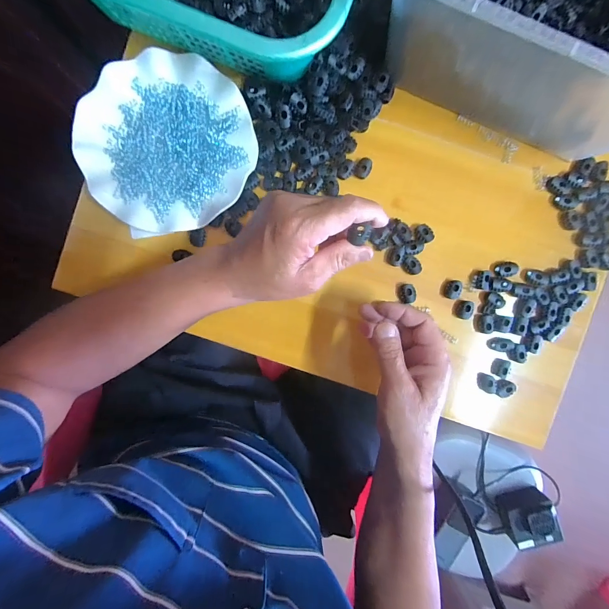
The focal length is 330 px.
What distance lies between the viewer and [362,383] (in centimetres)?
36.8

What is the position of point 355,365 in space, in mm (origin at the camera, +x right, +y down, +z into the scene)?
(57, 69, 372)

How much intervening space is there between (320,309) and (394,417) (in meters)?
0.15

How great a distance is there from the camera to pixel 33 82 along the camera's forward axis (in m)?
0.48

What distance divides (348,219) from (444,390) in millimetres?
168

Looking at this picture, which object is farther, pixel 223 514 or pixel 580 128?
pixel 580 128

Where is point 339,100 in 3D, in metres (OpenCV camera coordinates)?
(0.038, -0.217, 0.349)

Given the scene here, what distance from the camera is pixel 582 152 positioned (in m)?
0.36

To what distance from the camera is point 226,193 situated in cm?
35.6

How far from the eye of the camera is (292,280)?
25.7 centimetres

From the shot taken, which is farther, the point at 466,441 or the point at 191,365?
the point at 466,441

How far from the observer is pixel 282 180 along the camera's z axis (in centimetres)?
36.8

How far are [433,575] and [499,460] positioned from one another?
13.72 inches

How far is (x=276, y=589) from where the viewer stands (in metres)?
0.28

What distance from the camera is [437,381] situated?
28.1 centimetres

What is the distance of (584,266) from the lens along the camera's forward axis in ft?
1.22

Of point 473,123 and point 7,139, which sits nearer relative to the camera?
point 473,123

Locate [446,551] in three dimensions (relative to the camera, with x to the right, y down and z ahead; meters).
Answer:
(0.237, 0.413, 0.549)

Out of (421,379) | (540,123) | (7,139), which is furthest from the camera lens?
(7,139)

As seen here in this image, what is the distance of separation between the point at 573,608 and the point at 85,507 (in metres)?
1.95

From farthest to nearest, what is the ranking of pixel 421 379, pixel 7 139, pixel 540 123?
pixel 7 139 > pixel 540 123 > pixel 421 379

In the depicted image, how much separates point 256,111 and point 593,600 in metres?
1.93

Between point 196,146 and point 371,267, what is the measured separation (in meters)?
0.23
